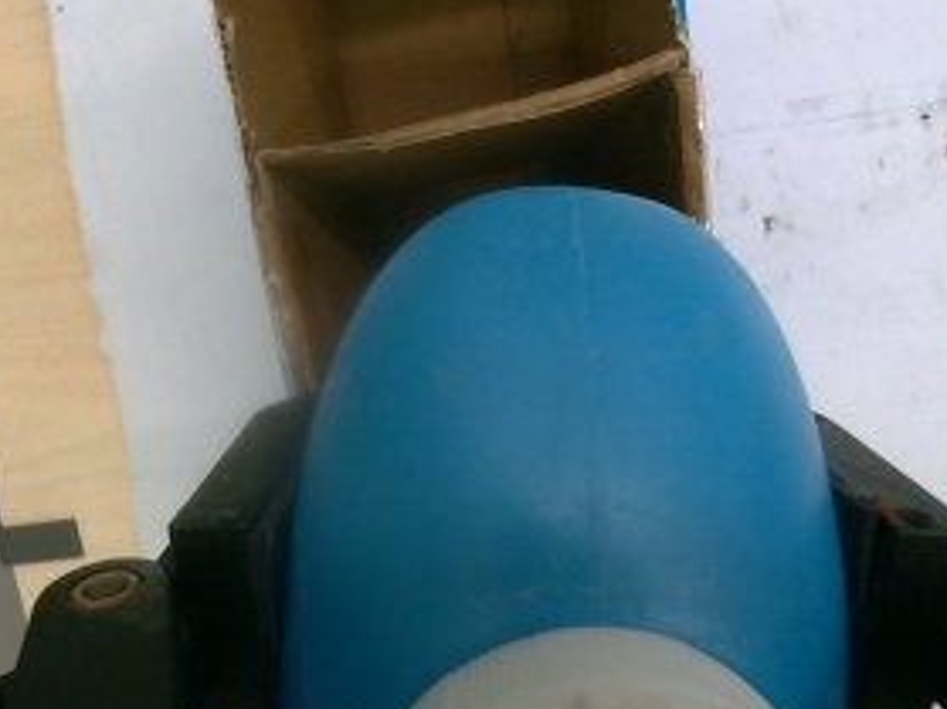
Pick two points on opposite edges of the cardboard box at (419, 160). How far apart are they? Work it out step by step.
Actual size ≈ 10.1 cm
Opposite edges: (254, 191), (698, 109)
Size in the image = √((698 − 254)² + (191 − 109)²) = 452 px
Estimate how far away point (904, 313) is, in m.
0.329
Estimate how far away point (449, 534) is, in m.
0.068
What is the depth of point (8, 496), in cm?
38.8
